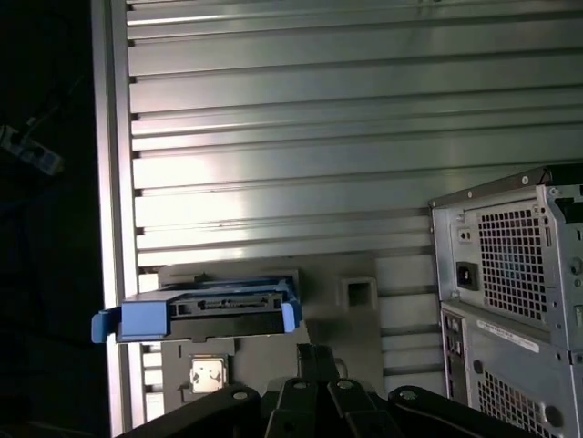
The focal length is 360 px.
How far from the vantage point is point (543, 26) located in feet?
1.24

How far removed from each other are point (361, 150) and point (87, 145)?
113.2 centimetres

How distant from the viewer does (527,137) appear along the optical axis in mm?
374

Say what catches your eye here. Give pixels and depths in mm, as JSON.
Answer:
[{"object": "disk", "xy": [205, 315], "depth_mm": 210}, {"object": "small square chip", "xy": [208, 374], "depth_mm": 339}]

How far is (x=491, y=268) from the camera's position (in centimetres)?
28.5

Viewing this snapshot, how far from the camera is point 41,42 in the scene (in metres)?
1.21

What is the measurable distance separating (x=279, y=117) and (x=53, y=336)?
1.19 meters

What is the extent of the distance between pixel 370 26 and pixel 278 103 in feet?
0.42

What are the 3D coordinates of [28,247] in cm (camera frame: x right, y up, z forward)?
(-86.2, -7.9, 116.7)

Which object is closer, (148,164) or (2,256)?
(148,164)

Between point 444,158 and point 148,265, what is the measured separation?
324 millimetres

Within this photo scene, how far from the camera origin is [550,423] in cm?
21.1

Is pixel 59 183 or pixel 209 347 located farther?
pixel 59 183

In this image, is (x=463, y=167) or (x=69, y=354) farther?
(x=69, y=354)

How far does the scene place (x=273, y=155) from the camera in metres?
0.37

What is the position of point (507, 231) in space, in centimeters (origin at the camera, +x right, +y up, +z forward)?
(15.9, -0.6, 26.3)

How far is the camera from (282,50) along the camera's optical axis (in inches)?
14.81

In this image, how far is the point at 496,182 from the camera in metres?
0.25
